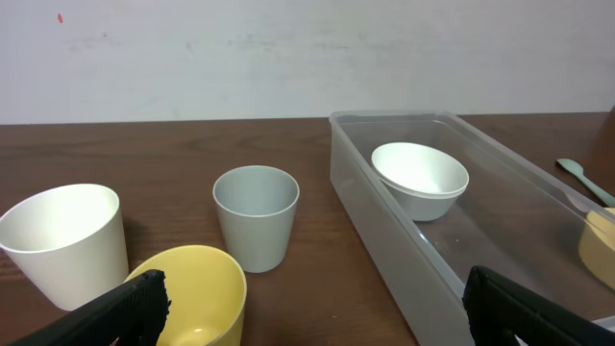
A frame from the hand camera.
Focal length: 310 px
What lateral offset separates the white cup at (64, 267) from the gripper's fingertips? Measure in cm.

left 17.5

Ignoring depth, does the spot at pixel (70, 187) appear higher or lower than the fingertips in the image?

higher

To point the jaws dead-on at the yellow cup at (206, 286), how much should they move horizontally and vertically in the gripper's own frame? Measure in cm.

left 7.7, down 10.7

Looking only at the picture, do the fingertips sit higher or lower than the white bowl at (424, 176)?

lower

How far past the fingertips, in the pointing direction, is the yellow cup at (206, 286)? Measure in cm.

10.1

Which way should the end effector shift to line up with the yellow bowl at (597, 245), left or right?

right

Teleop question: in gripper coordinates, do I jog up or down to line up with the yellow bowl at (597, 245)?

down

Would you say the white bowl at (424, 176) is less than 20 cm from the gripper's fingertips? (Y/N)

N

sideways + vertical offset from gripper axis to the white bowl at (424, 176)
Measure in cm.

right 15.4, down 11.5

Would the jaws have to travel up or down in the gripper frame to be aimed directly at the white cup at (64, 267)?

down

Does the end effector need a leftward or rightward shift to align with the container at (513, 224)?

right

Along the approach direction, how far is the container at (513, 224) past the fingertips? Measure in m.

0.215

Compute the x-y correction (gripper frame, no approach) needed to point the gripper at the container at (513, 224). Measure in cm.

right 22.8, down 13.1

